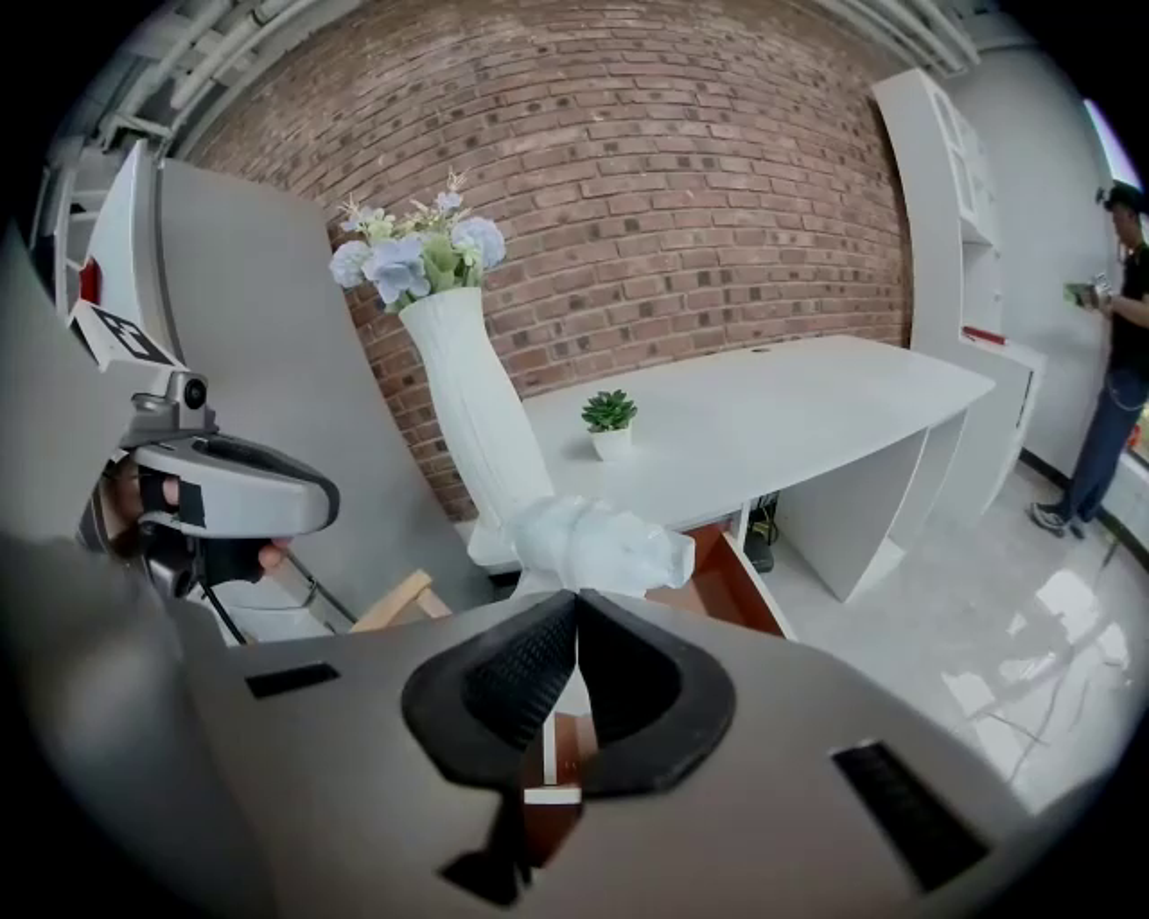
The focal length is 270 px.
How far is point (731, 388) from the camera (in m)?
0.496
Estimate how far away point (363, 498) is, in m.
0.544
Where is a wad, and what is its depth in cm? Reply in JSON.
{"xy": [602, 539], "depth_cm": 12.2}
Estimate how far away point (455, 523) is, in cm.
100.7
